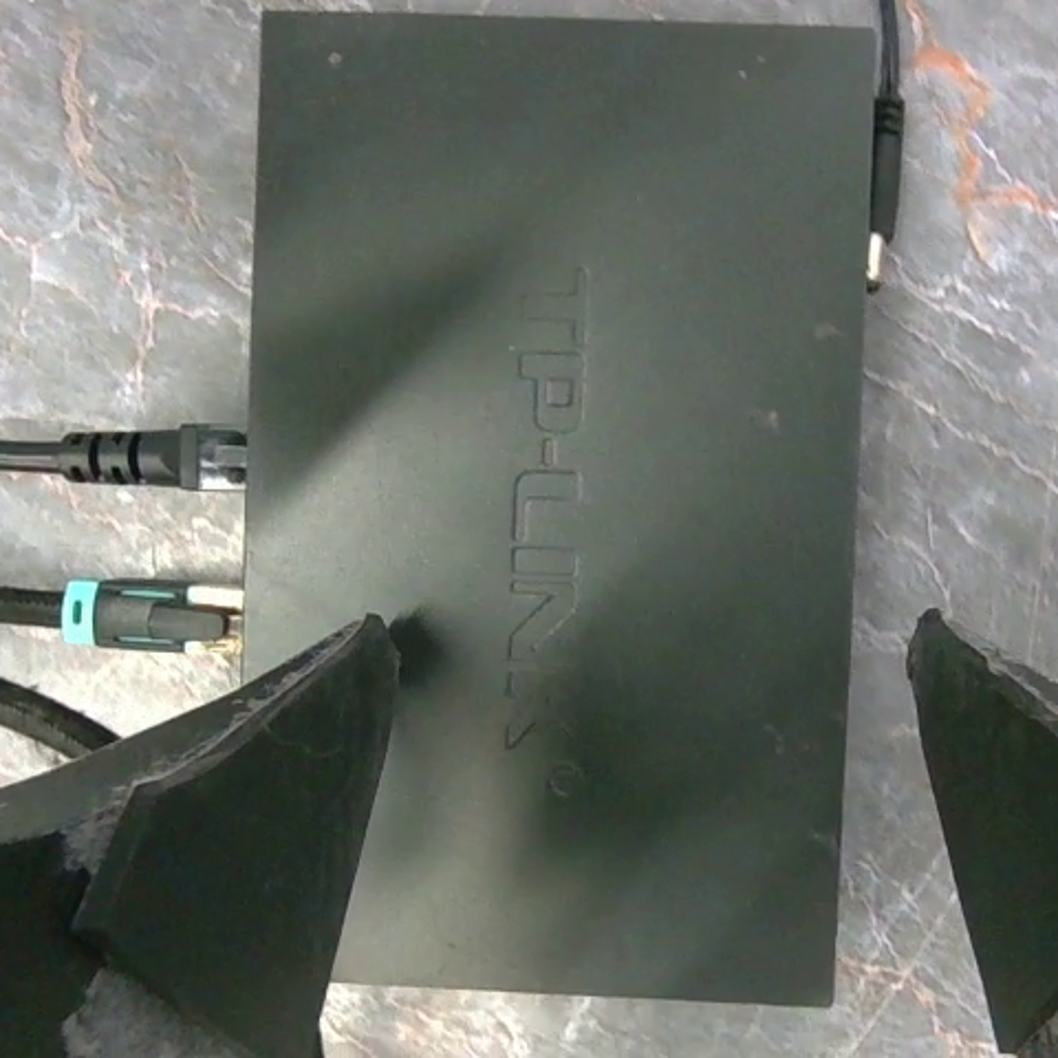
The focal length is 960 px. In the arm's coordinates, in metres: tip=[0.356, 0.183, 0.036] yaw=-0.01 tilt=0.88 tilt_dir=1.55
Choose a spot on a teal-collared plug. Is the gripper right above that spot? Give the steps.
Teal-collared plug: at (126, 616)
Where the gripper would land: (653, 638)
Offset right in the picture ≈ -0.093 m
Offset up in the picture ≈ 0.002 m
Picture right, in the arm's axes = (cos(yaw), sin(yaw)) = (cos(-0.01), sin(-0.01)) = (1.000, -0.010)
Picture up, in the arm's axes = (-sin(yaw), cos(yaw)) = (0.010, 1.000)
Move = offset right · picture right + offset up · picture up = -0.093 · (1.000, -0.010) + 0.002 · (0.010, 1.000) = (-0.093, 0.003) m
Target = tip + move = (0.356, 0.183) + (-0.093, 0.003) = (0.263, 0.186) m
Length of the move = √((-0.093)² + 0.003²) = 0.093 m
Lined up (within 0.02 m)? 0.093 ≥ 0.02, so no
